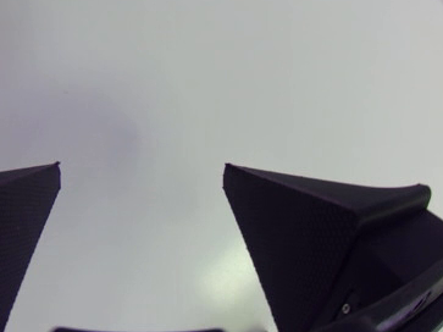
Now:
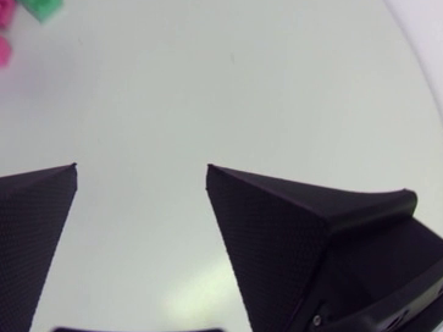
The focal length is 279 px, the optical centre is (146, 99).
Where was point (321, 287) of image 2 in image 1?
on the gripper
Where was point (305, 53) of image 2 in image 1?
out of view
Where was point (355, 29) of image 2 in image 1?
out of view
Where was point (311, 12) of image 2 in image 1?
out of view
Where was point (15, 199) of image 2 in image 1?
on the gripper
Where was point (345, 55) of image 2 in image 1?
out of view
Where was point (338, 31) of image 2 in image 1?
out of view
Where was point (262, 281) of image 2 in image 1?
on the gripper
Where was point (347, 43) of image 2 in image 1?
out of view
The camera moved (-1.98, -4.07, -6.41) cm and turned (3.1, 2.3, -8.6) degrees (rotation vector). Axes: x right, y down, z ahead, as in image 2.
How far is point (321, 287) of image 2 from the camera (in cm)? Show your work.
Match in image 1: it moves with the camera, so can't triangulate
Depth ≈ 4.3 cm
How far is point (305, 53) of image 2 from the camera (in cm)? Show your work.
Match in image 1: out of view, so can't triangulate
Depth ≈ 30.8 cm
